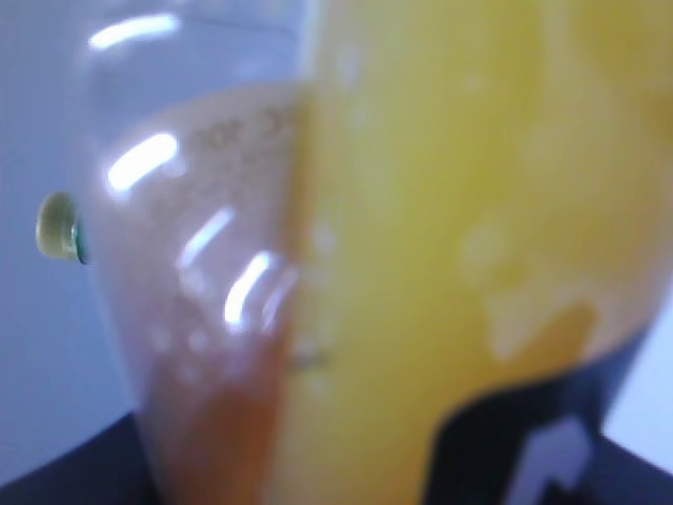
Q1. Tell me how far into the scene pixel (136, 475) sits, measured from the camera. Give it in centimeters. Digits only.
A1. 6.7

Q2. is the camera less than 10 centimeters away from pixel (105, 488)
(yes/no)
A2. Yes

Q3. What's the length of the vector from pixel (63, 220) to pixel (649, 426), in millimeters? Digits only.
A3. 251

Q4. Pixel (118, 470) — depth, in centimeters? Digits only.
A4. 6.8

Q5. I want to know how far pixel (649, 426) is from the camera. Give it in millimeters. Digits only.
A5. 190

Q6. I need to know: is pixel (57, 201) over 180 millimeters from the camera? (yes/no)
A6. Yes

